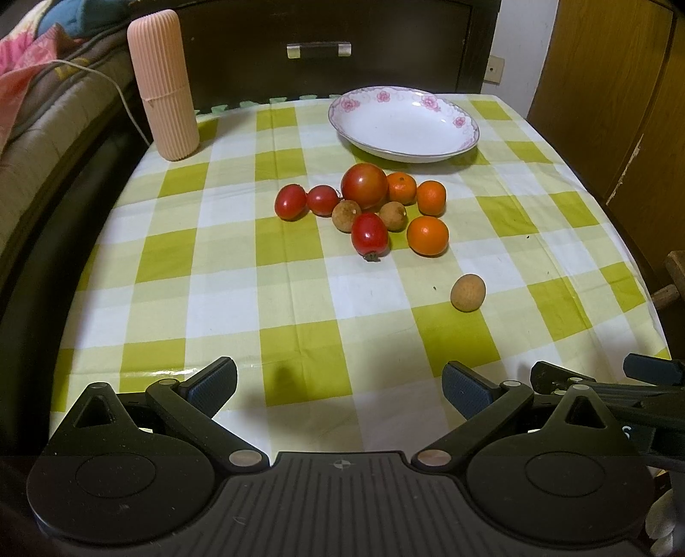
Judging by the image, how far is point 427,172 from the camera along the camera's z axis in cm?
32.8

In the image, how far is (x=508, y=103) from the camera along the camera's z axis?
815 mm

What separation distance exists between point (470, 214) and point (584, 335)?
162 mm

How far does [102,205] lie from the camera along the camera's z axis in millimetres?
287

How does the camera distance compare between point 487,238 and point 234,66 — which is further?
point 234,66

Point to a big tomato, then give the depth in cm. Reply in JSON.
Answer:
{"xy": [364, 185], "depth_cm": 26.5}

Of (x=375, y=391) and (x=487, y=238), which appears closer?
(x=375, y=391)

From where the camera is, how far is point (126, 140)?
0.35 m

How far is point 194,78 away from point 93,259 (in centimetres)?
31.5

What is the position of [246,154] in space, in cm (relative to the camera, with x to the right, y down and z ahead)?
(-11.2, -15.8, 34.1)

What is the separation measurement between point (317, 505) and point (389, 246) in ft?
0.79

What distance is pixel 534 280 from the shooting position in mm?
252

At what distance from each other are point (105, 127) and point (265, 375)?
39.3 centimetres

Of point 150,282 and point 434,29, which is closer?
point 150,282

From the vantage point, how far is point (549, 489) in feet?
0.14

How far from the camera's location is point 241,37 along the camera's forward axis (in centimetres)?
33.3

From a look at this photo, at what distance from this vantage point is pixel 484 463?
0.179 ft

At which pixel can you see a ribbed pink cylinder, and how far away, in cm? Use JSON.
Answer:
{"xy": [164, 86], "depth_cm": 25.0}

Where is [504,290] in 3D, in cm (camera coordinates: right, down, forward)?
(13.8, 0.1, 24.7)

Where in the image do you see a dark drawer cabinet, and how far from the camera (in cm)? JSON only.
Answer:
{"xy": [321, 47], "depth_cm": 35.2}
